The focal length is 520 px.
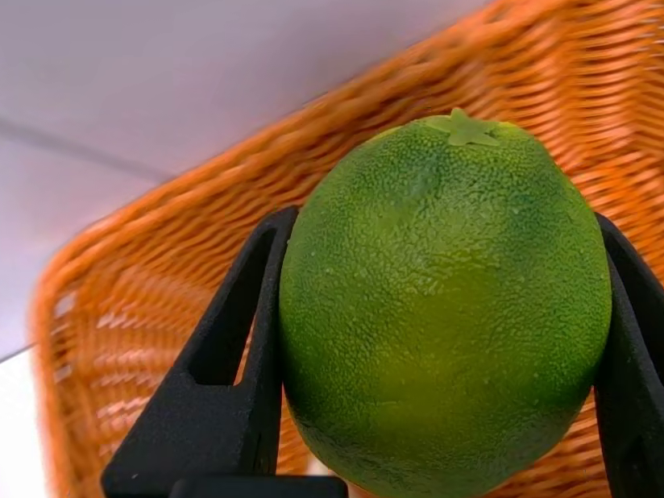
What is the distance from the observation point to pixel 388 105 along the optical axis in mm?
176

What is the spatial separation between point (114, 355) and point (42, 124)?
0.116m

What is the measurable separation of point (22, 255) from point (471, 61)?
0.204m

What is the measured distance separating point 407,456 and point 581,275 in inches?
1.67

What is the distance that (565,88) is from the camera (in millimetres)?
174

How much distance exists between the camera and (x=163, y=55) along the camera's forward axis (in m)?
0.152

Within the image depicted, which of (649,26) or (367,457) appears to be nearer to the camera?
(367,457)

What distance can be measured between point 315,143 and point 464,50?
0.060m

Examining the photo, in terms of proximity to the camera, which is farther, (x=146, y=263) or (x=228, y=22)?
(x=146, y=263)

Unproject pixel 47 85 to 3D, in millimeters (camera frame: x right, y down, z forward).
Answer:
(-77, -45, 150)

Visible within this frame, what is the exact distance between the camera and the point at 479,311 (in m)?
0.080

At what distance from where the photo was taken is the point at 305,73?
174 mm

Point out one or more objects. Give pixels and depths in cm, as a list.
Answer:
- lime (444,309): 8.0 cm

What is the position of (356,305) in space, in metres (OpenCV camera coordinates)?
(0.004, 0.009, 0.085)

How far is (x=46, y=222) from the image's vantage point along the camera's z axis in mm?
217

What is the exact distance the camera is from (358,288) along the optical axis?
85mm

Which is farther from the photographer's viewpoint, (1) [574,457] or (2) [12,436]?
(2) [12,436]

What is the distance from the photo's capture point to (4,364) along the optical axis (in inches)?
14.85
